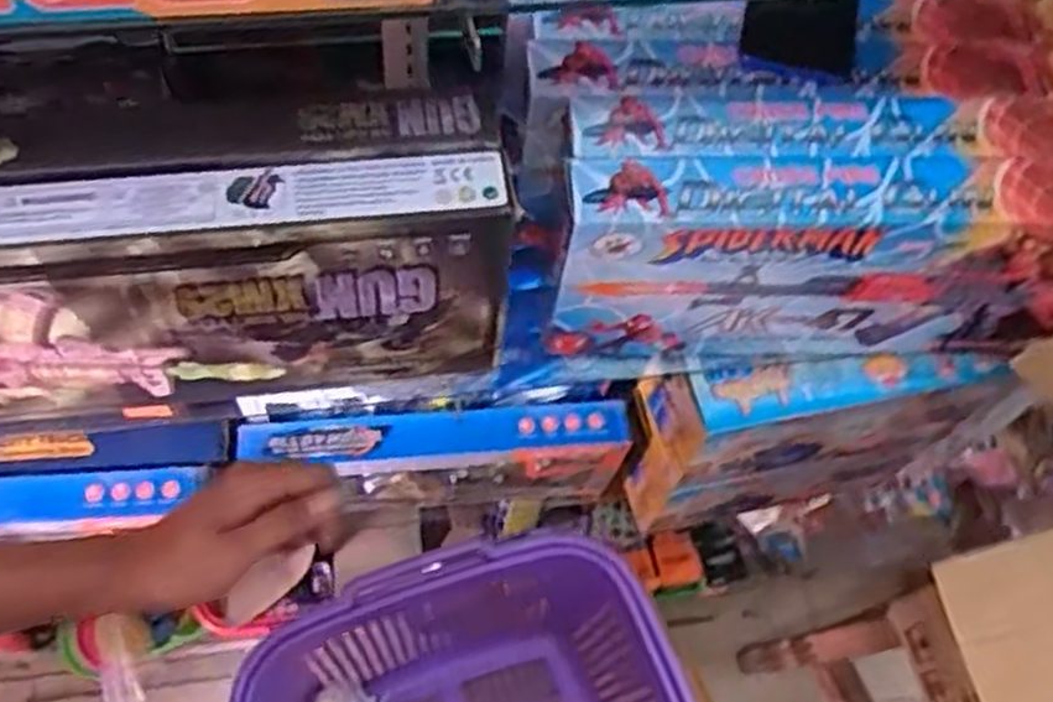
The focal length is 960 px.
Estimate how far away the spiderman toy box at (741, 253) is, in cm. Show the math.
Edge pixels: (556, 296), (985, 298)
Physical size ≈ 31.2 cm
Size in the image = √((985 - 556)² + (298 - 296)²) = 429 px
Distance = focal length × physical size / size in the image = 960 × 31.2 / 429 = 69.8 cm
